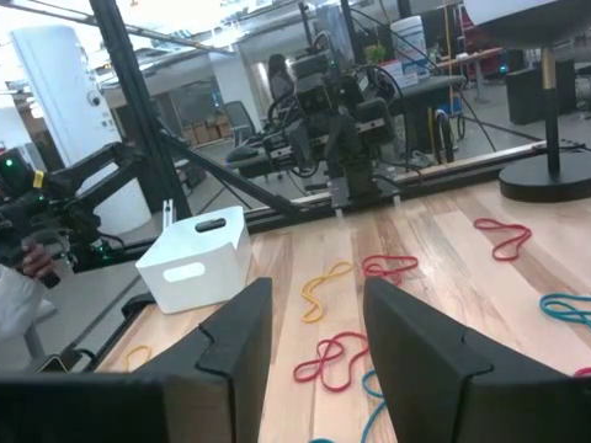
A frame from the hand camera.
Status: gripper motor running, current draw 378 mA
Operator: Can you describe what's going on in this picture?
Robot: A dark two-fingered gripper points across a wooden tabletop scattered with loops of red, yellow and teal cord or band. A white box with a dark item on top sits towards the left, and robotic arms are mounted beyond the table. Behind them is a busy indoor workspace with chairs, pillars and assorted equipment.
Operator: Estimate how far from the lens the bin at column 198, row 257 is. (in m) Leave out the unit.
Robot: 0.52
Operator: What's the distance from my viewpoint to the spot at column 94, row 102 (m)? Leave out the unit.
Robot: 3.74
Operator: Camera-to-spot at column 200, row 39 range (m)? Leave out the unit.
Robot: 4.78
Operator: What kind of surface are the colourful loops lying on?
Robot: A light wooden tabletop
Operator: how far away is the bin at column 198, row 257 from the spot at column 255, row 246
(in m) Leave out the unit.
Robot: 0.21
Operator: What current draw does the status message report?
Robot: 378 mA
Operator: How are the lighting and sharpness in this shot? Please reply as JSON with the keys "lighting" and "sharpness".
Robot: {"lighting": "bright indoor light", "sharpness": "slightly soft"}
